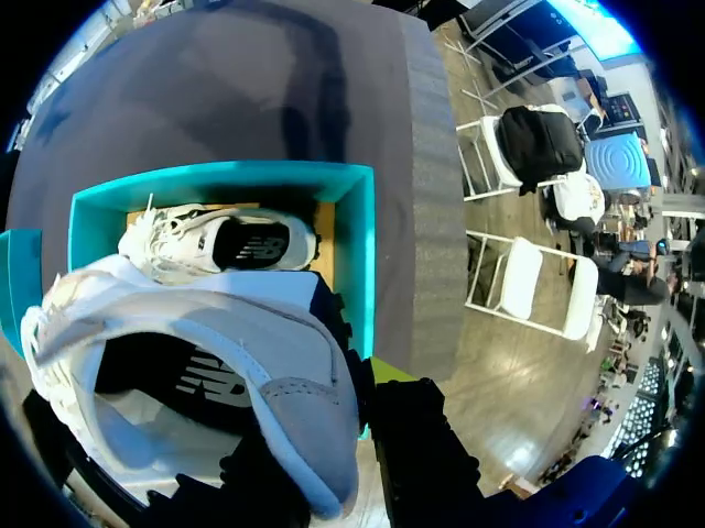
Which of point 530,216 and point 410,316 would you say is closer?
point 410,316

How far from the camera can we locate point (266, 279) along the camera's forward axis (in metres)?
0.110

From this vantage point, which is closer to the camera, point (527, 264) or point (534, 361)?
point (527, 264)

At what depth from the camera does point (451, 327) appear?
406 millimetres

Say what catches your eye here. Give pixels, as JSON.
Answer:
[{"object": "held shoe", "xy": [221, 243]}]

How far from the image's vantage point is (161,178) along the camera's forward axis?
15.5cm

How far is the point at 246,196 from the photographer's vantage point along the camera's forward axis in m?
0.264

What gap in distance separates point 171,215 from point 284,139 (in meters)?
0.200

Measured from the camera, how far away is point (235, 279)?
0.104m

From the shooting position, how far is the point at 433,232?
383mm

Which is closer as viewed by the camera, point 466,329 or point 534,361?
point 466,329

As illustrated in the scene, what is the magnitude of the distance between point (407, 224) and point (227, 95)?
15.30 inches

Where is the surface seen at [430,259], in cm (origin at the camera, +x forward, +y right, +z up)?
(38.5, 13.6, 1.8)

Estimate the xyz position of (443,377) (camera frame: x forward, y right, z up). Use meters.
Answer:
(0.414, 0.190, -0.223)

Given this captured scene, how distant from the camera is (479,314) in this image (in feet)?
4.681

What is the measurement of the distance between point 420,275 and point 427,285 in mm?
24

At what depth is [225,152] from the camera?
284 millimetres

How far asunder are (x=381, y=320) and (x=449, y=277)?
150mm
